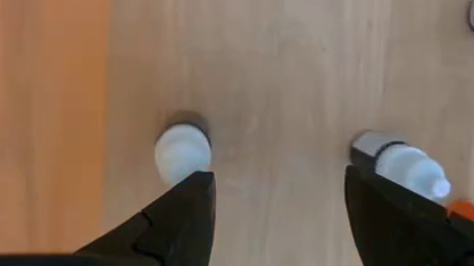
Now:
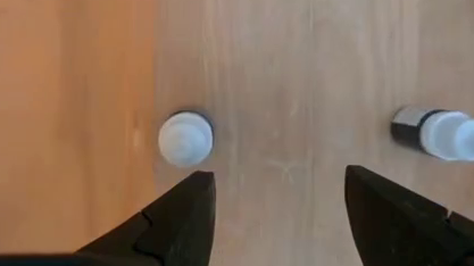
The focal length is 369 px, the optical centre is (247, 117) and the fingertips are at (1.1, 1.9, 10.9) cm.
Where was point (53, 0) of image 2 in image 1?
out of view
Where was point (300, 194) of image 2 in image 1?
[255, 215]
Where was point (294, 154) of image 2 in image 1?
[251, 173]
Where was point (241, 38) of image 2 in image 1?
[202, 49]
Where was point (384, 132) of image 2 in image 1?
[343, 156]
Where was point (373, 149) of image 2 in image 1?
[331, 172]
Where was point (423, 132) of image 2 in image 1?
[379, 164]
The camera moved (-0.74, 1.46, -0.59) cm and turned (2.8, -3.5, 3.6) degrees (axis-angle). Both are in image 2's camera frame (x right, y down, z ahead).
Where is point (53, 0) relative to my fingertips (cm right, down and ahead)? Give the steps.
In image 1: out of view, so can't triangulate
Depth ≈ 14.1 cm
Right of the camera = (x − centre x) × depth ÷ focal length = (53 − 247) × 14.1 ÷ 369 = -7.4 cm
Down from the camera = (y − centre y) × depth ÷ focal length = (0 − 117) × 14.1 ÷ 369 = -4.5 cm
Offset = (right, down, depth) − fingertips = (-7.4, -4.5, 14.1) − (1.1, 1.9, 10.9) = (-8.5, -6.4, 3.2) cm
Between the fingers? no
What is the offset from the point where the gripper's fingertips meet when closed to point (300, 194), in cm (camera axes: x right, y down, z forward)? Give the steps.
In image 1: (255, 215)
Lens distortion: small
Corrected for the turn = (255, 215) rotated by (-2.8, 3.5, -3.6) degrees = (285, 234)
Disparity in y = 234 − 194 = 40 px
Pixels from centre = 234 − 117 = 117 px
Depth = (focal length × move down − pixels from centre × move ahead) ÷ disparity = (369 × 1.46 − 117 × (-0.59)) ÷ 40 = (538.74 − (-69.03)) ÷ 40 = 607.77 ÷ 40 = 15.2 cm
Right of the camera = (x − centre x) × depth ÷ focal length = (300 − 247) × 15.2 ÷ 369 = 2.2 cm
Down from the camera = (y − centre y) × depth ÷ focal length = (194 − 117) × 15.2 ÷ 369 = 3.2 cm
Offset = (right, down, depth) − fingertips = (2.2, 3.2, 15.2) − (1.1, 1.9, 10.9) = (1.1, 1.3, 4.3) cm
Between the fingers? no
